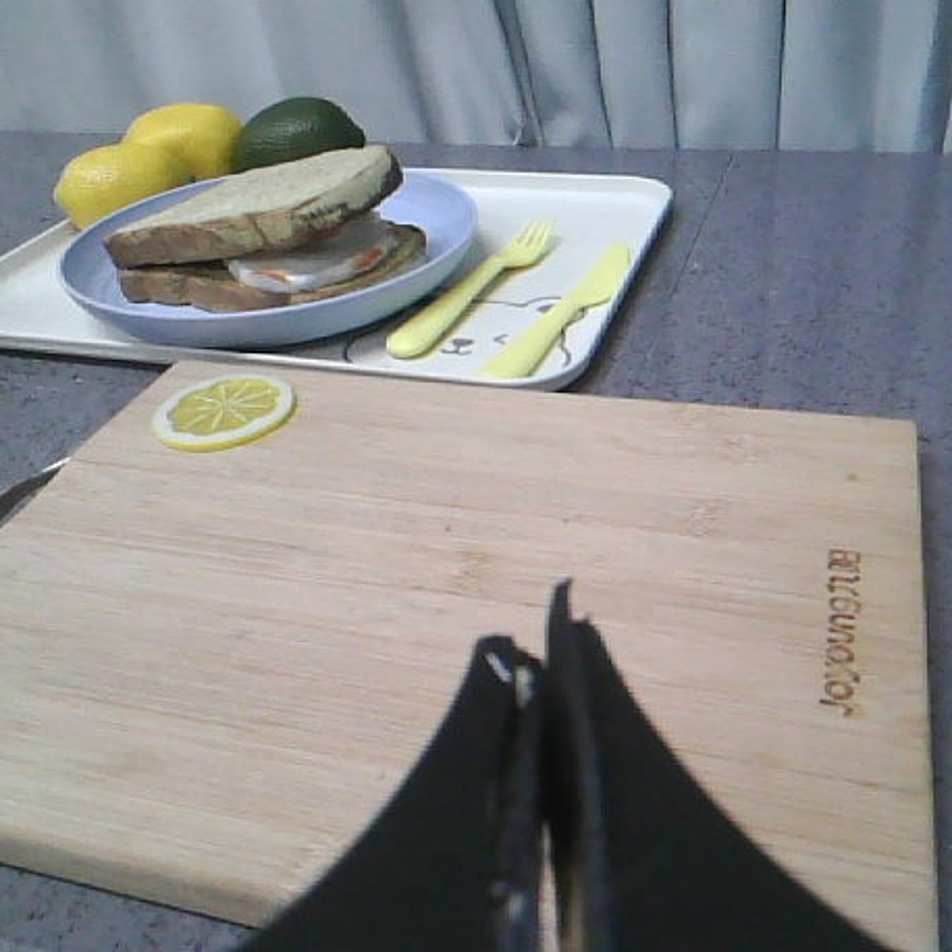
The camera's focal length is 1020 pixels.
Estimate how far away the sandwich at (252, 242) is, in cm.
53.3
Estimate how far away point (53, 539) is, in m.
0.373
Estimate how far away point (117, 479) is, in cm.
40.4
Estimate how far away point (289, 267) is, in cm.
50.4
